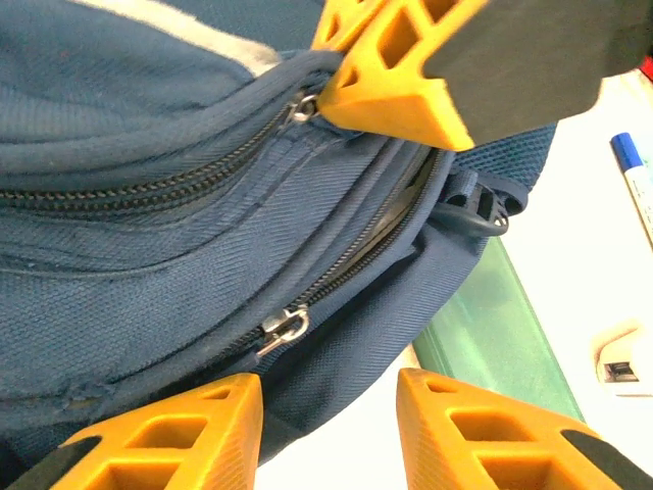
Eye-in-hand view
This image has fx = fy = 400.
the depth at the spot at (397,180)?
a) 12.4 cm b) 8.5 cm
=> a) 12.4 cm
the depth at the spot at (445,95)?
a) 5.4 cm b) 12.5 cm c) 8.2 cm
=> c) 8.2 cm
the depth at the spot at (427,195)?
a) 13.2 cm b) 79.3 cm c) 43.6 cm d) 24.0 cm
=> a) 13.2 cm
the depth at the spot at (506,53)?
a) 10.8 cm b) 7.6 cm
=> b) 7.6 cm
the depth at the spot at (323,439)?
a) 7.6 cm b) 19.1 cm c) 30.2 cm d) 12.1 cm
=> b) 19.1 cm
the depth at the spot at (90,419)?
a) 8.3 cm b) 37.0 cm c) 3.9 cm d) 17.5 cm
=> a) 8.3 cm
